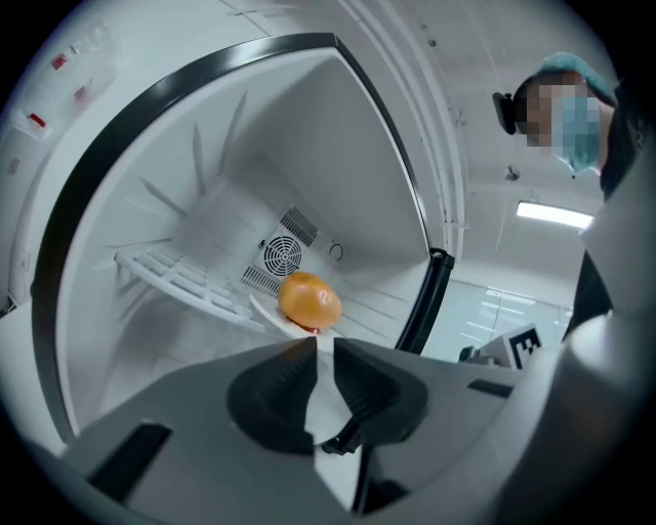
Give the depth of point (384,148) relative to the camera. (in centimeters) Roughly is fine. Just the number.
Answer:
15
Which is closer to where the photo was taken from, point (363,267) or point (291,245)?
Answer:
point (291,245)
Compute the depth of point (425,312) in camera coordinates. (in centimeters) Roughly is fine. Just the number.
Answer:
27
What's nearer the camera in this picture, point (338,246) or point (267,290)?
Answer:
point (267,290)
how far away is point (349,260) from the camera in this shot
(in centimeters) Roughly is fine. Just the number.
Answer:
43
